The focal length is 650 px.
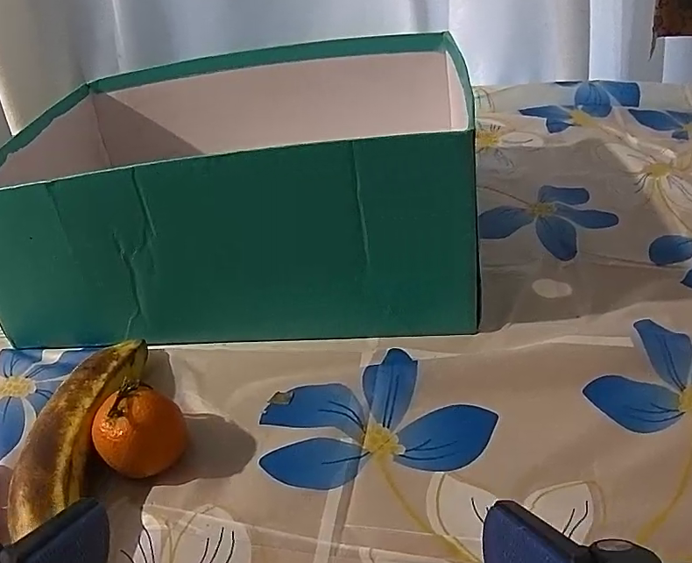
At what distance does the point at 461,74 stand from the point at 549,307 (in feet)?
0.482

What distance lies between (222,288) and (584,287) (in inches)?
7.87

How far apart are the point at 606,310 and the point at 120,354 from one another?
25.7cm

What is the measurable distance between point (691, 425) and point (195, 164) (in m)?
0.255

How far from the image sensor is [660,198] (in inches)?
16.95

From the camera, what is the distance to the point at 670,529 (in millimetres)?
221

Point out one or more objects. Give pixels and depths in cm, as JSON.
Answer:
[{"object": "banana", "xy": [63, 438], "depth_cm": 26.3}, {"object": "open green box", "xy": [234, 253], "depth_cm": 31.6}, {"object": "flowered cloth", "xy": [637, 429], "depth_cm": 26.6}]

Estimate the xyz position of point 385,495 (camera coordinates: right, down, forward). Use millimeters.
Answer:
(17, 86, 256)

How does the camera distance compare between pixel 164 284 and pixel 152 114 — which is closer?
pixel 164 284

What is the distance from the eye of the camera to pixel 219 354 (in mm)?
340

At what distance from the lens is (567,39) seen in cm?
63.3

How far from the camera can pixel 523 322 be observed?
335mm

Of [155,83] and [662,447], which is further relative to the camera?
[155,83]

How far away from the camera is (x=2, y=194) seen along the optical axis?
307 millimetres

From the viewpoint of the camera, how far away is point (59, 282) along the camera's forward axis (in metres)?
0.337

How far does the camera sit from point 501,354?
316 millimetres

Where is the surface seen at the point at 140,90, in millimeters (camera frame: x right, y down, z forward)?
(-159, -154, 484)

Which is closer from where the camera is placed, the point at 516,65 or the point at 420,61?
the point at 420,61
